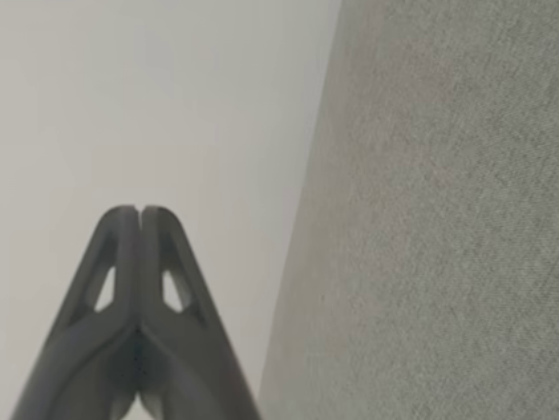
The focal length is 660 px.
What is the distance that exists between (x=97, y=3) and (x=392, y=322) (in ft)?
1.228

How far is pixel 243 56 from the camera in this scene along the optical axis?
0.597 m

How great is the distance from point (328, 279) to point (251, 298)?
0.379 m

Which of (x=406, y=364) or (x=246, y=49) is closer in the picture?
(x=406, y=364)

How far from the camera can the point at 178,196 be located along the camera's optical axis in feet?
2.186

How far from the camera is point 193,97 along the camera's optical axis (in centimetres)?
61.0

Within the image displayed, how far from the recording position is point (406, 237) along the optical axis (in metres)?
0.297

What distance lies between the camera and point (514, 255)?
0.746 feet

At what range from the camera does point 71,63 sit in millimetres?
563

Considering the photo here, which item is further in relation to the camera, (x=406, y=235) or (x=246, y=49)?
(x=246, y=49)

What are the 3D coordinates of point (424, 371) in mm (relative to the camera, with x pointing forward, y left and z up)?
(289, -54, -62)

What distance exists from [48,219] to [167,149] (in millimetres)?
144

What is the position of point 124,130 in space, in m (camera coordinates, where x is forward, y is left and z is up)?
(0.614, 0.146, 0.073)

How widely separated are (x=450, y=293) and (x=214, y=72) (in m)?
0.386

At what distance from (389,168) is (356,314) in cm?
8.6

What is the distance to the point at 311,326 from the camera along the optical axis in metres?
0.439

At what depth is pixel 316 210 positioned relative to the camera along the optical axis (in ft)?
1.401

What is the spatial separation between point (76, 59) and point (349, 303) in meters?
0.341

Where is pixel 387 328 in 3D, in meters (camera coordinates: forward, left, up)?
(0.321, -0.045, -0.051)

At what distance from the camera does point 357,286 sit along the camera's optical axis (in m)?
0.358
